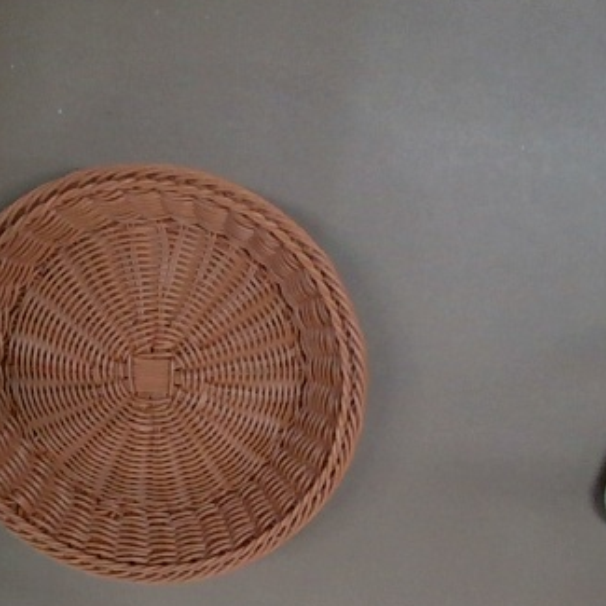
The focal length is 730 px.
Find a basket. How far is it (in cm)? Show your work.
Position in the image: (150, 357)
Opposite edges: (149, 166), (149, 580)
Apparent span = 580 - 166 = 414 px
Physical span ≈ 28.7 cm
Depth = focal length * physical span / apparent span = 730 * 28.7 / 414 = 50.6 cm
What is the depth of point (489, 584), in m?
0.58
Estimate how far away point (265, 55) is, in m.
0.48
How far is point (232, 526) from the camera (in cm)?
53.1
